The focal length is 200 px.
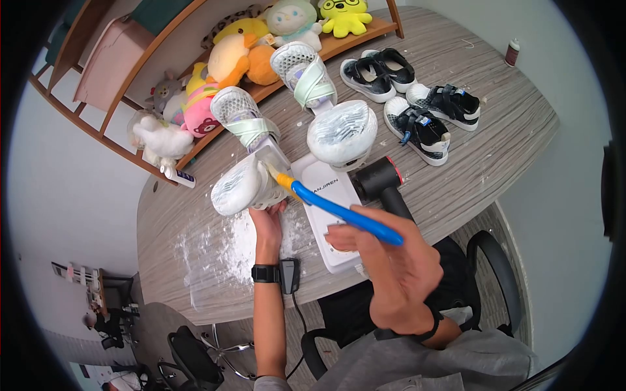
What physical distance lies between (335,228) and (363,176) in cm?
16.8

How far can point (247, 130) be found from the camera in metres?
0.324

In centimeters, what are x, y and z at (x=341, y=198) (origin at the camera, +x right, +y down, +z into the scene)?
(4.5, 1.0, 32.5)

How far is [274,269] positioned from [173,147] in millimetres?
486

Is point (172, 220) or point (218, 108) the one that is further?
point (172, 220)

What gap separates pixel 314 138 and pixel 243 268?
388 mm

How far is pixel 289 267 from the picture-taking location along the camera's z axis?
35.3 cm

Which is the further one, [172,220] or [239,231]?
[172,220]

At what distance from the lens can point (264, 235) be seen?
35.6cm

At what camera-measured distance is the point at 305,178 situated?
0.349 m

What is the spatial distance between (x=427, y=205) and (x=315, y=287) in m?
0.265

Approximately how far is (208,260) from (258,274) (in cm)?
24.1

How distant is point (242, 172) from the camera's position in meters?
0.204

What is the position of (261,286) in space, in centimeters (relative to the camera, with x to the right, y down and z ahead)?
(-10.0, 18.4, 34.9)

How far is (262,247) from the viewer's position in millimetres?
359

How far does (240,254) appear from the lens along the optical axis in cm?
45.1

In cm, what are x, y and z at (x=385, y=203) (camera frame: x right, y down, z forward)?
(12.5, 2.0, 33.2)

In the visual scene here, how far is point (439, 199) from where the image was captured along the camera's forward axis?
0.318 m

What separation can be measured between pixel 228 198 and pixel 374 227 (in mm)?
138

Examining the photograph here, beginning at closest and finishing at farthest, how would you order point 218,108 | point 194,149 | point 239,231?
point 218,108 < point 239,231 < point 194,149

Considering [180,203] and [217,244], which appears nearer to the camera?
[217,244]

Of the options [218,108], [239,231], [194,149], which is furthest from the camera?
[194,149]

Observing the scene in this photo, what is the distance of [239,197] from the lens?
185mm
